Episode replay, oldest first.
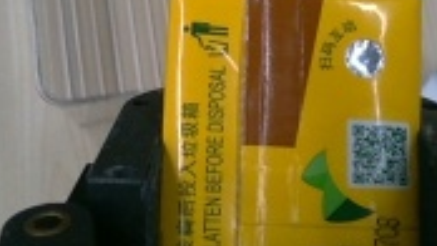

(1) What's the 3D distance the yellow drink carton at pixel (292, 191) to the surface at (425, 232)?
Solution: ~2 cm
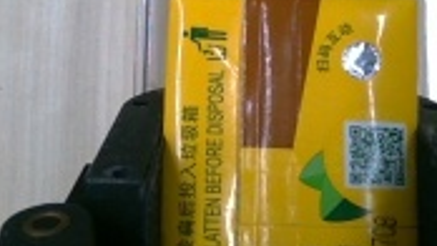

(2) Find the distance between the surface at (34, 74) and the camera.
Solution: ~20 cm
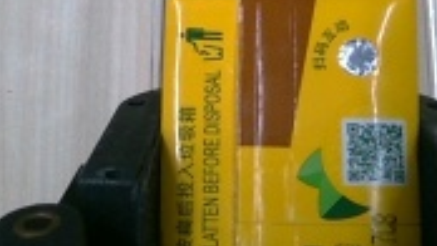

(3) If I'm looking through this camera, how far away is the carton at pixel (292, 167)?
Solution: ~7 cm
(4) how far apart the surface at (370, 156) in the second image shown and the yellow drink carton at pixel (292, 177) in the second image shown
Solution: ~1 cm
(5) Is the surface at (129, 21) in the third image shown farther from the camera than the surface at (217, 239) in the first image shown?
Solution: Yes
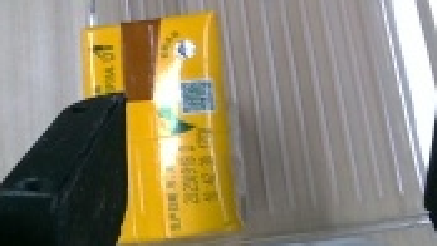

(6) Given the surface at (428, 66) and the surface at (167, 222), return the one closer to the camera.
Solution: The surface at (167, 222)
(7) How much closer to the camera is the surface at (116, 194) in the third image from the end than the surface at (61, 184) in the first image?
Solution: 23 cm
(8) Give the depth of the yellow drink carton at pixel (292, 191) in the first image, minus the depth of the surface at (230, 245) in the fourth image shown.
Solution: -18 cm
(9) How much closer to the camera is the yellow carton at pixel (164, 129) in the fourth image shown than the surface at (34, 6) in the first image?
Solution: 15 cm
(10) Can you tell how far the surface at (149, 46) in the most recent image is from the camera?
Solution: ~16 cm
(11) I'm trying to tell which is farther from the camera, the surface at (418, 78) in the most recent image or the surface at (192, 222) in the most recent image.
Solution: The surface at (418, 78) in the most recent image
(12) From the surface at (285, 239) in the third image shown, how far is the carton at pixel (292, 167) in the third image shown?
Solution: ~1 cm
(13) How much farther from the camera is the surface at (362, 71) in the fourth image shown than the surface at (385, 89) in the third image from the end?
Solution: 20 cm
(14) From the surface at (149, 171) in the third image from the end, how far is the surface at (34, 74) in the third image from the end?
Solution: ~15 cm
